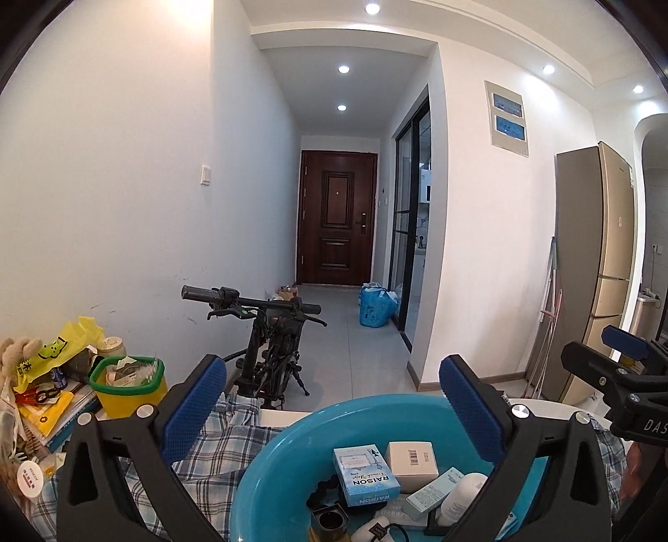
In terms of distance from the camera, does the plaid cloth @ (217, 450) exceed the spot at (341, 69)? no
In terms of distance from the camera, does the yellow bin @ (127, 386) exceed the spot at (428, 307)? no
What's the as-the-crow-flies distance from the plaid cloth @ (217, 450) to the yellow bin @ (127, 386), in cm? 16.8 cm
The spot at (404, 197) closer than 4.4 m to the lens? yes
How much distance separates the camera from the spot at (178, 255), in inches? 36.3 in
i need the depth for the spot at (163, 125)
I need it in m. 0.645 m
